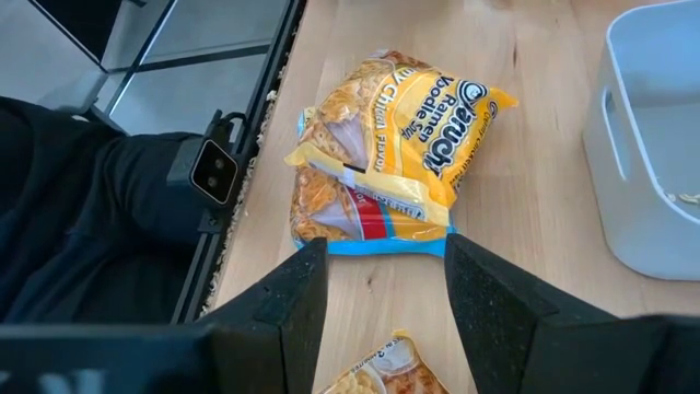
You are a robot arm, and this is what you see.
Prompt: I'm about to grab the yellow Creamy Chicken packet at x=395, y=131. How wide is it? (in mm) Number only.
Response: 102

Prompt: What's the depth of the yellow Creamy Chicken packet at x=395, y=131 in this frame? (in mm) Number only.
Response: 220

